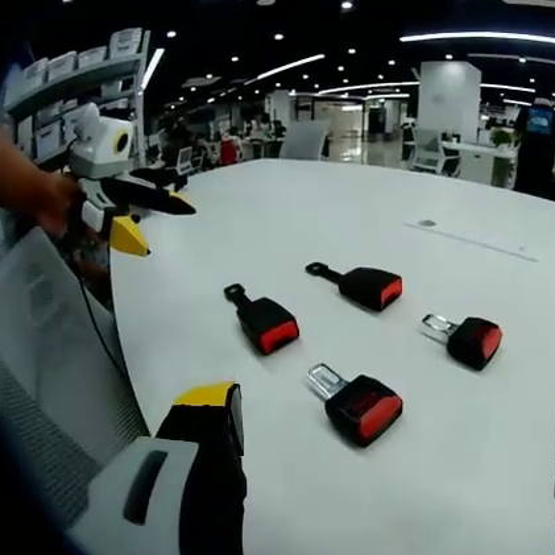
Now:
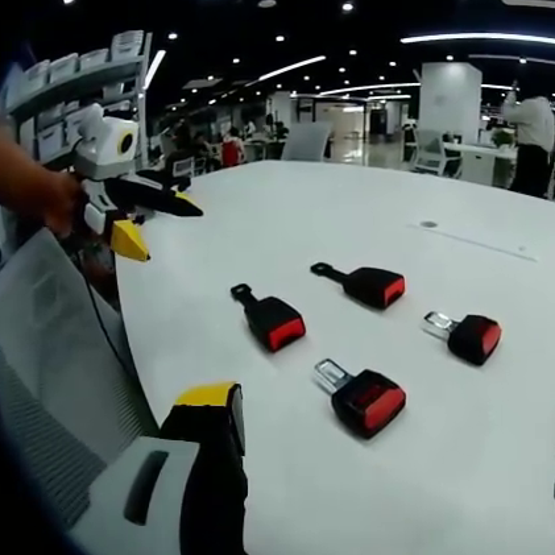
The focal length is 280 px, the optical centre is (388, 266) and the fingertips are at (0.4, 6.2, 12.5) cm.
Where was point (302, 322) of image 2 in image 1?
[296, 324]
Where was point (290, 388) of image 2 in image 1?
[283, 393]
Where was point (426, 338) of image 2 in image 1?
[424, 341]
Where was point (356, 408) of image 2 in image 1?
[351, 415]
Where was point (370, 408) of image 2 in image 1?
[366, 416]
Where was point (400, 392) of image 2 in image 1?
[396, 399]
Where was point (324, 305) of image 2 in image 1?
[319, 306]
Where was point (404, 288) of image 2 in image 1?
[401, 289]
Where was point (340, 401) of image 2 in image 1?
[334, 408]
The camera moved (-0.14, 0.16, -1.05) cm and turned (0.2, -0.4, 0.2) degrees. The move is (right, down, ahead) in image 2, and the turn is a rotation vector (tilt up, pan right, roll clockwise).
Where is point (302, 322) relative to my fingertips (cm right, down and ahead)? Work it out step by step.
In image 1: (296, 324)
Lens distortion: small
With the camera's turn undone = (296, 324) rotated by (-0.2, 0.4, -0.2) degrees = (298, 325)
Shift in x = 298 - 302 = -4 px, too small to triangulate
Estimated depth ≈ 29.8 cm
Right of the camera ≈ -9.7 cm
Down from the camera ≈ 6.2 cm
Offset = (right, down, depth) - fingertips = (-9.7, 6.2, 29.8) - (0.4, 6.2, 12.5) = (-10.1, 0.0, 17.3) cm
Would closing now pinch that exact spot? no
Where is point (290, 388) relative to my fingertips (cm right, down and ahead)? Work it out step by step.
In image 1: (283, 393)
Lens distortion: too large to triangulate
Estimated depth ≈ 23.8 cm
Right of the camera ≈ -9.4 cm
Down from the camera ≈ 11.6 cm
Offset = (right, down, depth) - fingertips = (-9.4, 11.6, 23.8) - (0.4, 6.2, 12.5) = (-9.8, 5.4, 11.3) cm
Would closing now pinch that exact spot? no
